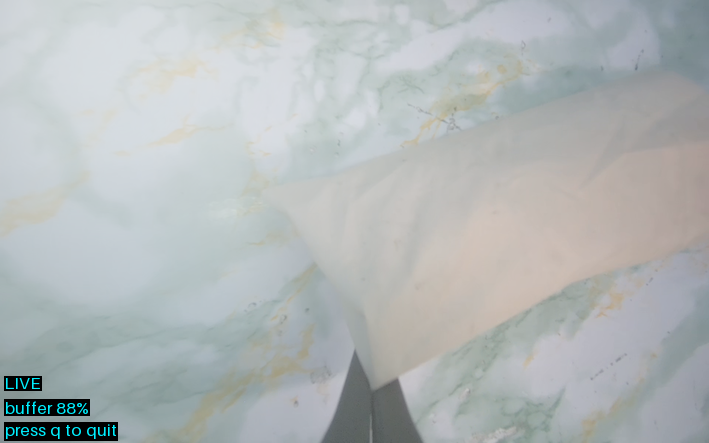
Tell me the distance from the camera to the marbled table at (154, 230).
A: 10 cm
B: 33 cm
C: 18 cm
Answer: A: 10 cm
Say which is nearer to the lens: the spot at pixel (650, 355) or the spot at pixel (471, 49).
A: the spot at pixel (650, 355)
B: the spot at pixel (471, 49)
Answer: B: the spot at pixel (471, 49)
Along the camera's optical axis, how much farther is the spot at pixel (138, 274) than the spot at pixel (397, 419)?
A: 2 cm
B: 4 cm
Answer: B: 4 cm
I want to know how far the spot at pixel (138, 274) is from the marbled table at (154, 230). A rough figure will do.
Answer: 2 cm
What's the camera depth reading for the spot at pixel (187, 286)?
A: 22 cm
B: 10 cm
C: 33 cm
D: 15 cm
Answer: B: 10 cm
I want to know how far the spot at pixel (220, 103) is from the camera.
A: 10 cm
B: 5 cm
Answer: A: 10 cm
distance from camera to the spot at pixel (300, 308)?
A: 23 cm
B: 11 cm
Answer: B: 11 cm
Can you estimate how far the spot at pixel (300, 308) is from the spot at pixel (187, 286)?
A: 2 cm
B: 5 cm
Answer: B: 5 cm
